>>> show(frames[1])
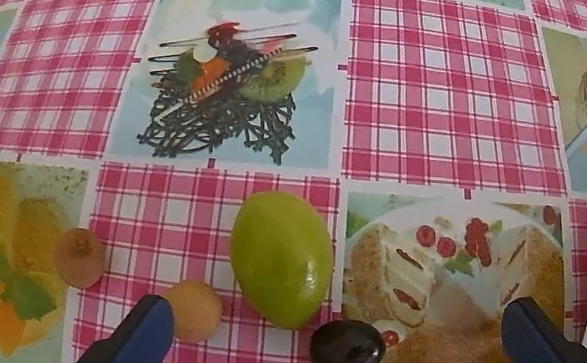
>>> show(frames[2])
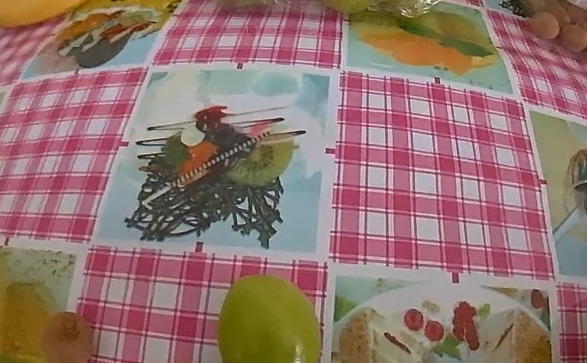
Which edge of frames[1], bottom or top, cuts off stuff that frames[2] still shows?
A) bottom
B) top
B) top

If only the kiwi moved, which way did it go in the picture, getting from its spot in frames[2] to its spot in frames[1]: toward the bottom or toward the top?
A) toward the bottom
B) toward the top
B) toward the top

